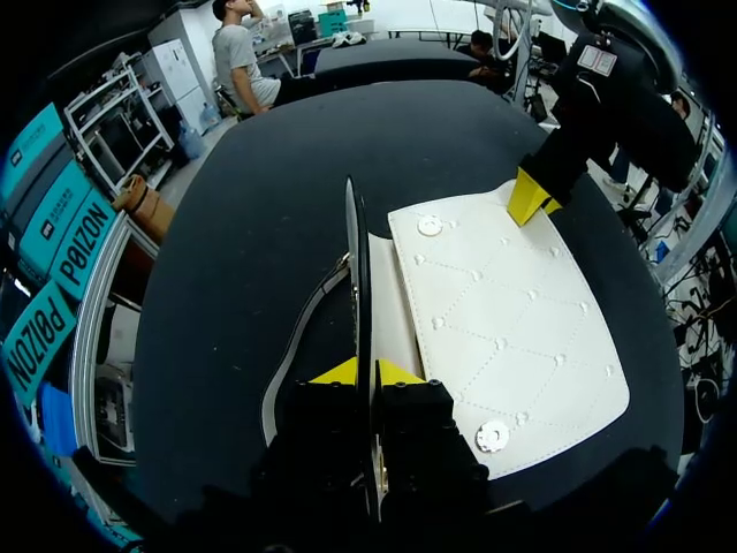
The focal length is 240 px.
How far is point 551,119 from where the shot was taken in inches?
48.26

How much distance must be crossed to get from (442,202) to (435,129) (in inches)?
8.89

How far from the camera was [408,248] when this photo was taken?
177mm

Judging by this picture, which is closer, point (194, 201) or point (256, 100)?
point (194, 201)

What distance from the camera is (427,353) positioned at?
0.14 meters

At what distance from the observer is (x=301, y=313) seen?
7.99 inches

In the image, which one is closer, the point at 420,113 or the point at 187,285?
the point at 187,285

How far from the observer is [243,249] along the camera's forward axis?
256 mm

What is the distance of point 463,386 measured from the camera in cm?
12.4

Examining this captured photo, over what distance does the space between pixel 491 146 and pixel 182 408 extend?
1.701ft

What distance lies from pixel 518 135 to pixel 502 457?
45.5 centimetres

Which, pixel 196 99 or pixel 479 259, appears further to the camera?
pixel 196 99

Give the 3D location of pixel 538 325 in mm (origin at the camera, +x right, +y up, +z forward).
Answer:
(111, -33, 128)

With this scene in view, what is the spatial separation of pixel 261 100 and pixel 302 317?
143.9 centimetres

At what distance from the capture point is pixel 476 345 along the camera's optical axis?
13.5cm

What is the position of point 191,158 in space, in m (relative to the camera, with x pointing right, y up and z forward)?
(-2.481, 1.633, 2.476)

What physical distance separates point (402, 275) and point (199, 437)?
9.51 inches

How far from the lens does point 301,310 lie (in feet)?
0.68

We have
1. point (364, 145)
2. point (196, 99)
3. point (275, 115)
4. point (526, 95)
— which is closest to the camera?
point (364, 145)

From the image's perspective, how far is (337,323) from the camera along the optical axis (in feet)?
0.65

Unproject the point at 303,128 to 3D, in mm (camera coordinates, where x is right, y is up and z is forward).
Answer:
(-125, 282, 399)

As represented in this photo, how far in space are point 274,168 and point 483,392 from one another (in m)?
0.38

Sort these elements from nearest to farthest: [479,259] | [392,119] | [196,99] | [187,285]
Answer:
[479,259] → [187,285] → [392,119] → [196,99]
